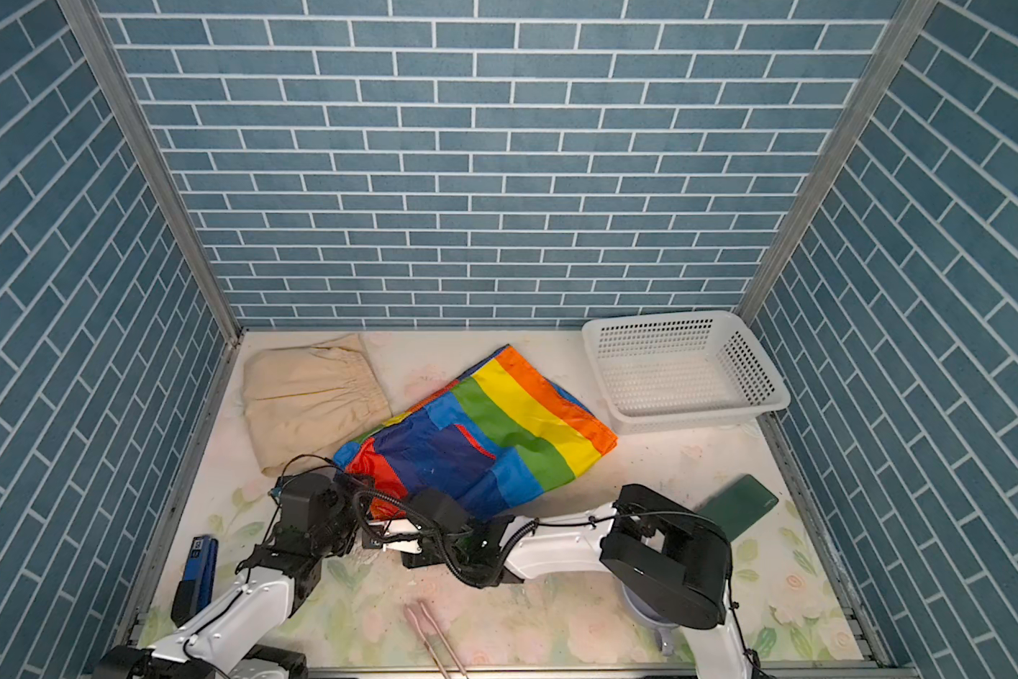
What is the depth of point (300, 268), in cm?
114.6
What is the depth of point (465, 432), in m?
1.041
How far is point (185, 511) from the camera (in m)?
0.946
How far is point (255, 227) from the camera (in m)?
1.074
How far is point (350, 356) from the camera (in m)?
1.120
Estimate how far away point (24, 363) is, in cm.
68.0
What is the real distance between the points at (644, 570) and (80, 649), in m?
0.810
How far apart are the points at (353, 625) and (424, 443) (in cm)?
33.1
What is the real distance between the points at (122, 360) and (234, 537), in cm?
35.0
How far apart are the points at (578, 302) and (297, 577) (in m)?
0.862
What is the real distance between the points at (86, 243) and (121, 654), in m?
0.627
